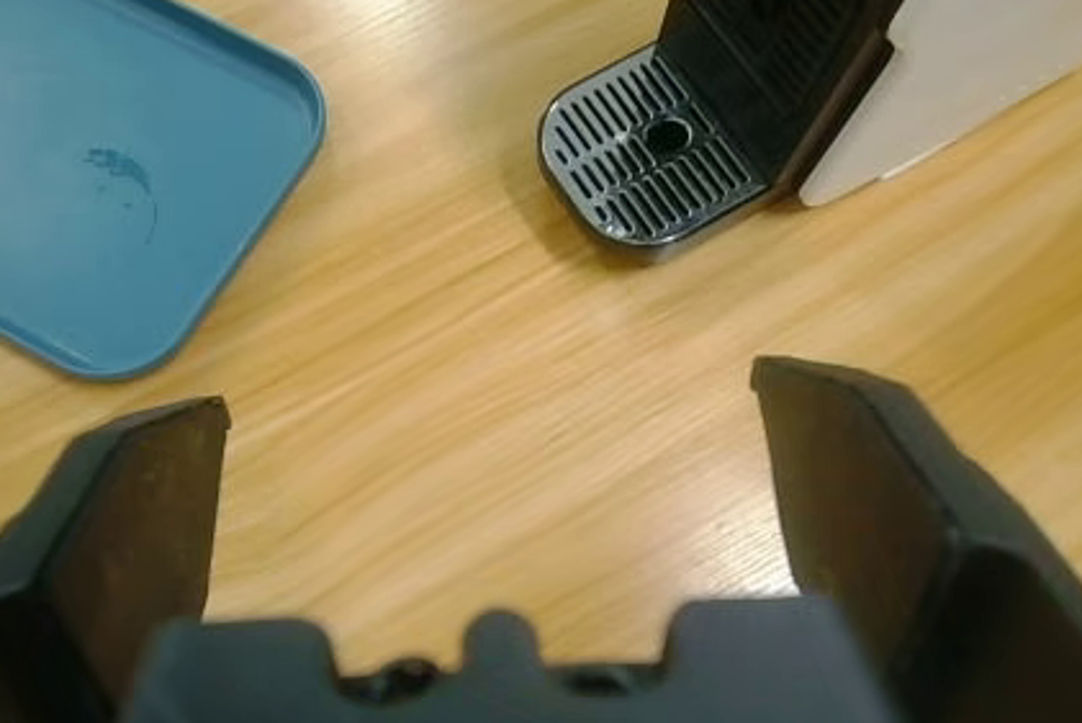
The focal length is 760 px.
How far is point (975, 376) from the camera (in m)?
0.32
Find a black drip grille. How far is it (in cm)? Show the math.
Location: (636, 153)
Endpoints: (583, 82), (694, 231)
Apparent size = sqrt((694 - 583)^2 + (231 - 82)^2) = 186 px
Actual size ≈ 8.0 cm
Distance from the camera = focal length * actual size / apparent size = 760 * 8.0 / 186 = 32.7 cm
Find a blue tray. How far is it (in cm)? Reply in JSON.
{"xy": [3, 119], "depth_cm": 34.2}
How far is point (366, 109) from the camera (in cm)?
34.8
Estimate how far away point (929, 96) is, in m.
0.28
